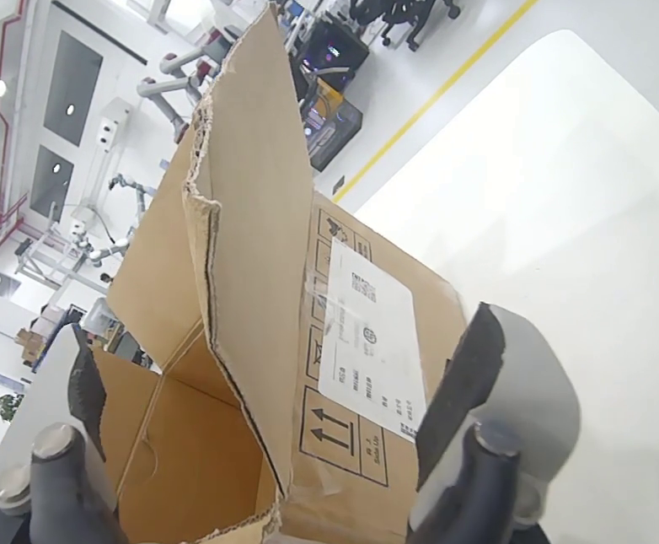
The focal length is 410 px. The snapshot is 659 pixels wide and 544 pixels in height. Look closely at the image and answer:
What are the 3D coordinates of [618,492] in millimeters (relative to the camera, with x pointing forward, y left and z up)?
(197, -142, -107)

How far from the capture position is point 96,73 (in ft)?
15.575

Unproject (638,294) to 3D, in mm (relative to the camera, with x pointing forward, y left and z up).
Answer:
(246, -176, -13)

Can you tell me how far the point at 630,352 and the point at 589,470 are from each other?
2.70 inches

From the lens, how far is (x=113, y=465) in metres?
0.367

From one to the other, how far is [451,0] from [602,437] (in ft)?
9.071

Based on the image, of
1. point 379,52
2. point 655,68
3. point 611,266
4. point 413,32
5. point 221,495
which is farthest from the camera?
point 379,52

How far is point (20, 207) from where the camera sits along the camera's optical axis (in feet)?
18.018

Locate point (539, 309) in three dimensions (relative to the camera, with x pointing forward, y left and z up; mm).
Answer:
(294, -143, -27)

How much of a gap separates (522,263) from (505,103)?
0.216 meters

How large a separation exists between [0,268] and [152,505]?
6620 mm

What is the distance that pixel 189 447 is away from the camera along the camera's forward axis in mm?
424

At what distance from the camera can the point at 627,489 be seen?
19.5 centimetres

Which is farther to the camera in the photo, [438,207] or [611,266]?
[438,207]

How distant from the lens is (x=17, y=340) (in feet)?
14.057

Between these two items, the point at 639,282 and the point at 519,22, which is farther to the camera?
the point at 519,22

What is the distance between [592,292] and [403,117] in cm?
209.1

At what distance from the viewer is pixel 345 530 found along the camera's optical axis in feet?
0.469

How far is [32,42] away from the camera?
4.075m

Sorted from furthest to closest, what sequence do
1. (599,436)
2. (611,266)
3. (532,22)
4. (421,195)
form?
(532,22), (421,195), (611,266), (599,436)

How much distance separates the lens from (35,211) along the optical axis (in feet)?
18.699

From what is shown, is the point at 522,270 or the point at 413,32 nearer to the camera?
the point at 522,270

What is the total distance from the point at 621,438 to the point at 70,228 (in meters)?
6.865
